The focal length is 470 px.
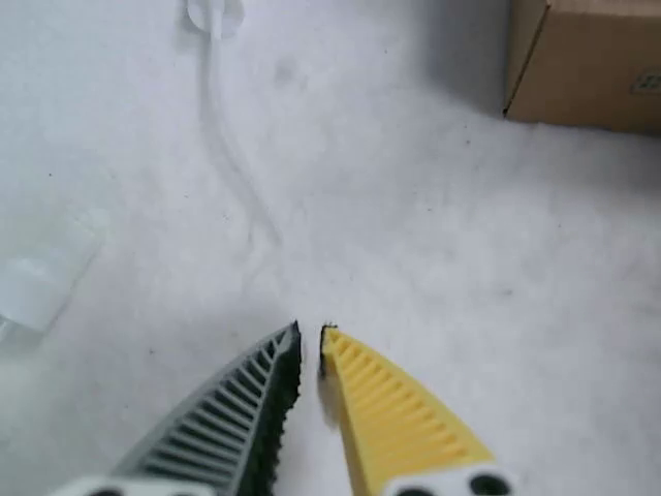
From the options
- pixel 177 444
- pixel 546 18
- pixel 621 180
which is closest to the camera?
pixel 177 444

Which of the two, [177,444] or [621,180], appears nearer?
[177,444]

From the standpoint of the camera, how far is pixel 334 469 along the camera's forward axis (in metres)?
0.177

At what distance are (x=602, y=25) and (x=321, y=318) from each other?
14.3 cm

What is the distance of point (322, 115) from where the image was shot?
0.720ft

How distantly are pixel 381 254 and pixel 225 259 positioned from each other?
67mm

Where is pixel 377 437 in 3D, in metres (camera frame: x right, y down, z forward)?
(0.009, 0.037, 0.091)

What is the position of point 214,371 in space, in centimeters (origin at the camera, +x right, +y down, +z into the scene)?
(-4.7, 4.9, 18.9)

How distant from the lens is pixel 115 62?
0.235 metres

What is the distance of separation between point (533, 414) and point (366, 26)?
0.191 m

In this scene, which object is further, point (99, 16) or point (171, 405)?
point (99, 16)

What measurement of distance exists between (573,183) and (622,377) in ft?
0.267

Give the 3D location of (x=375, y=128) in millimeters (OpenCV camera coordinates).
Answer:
(20, -56, 215)

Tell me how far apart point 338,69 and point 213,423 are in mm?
182

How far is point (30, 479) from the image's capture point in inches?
7.10

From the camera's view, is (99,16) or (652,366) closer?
(652,366)

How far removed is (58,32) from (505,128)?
9.10 inches

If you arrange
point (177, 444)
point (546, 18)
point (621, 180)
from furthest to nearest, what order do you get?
1. point (621, 180)
2. point (546, 18)
3. point (177, 444)

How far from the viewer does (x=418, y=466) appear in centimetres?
8.3

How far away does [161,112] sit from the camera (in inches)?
8.82

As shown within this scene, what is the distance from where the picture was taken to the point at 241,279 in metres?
0.199

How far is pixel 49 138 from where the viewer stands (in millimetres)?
222

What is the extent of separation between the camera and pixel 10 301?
0.624ft
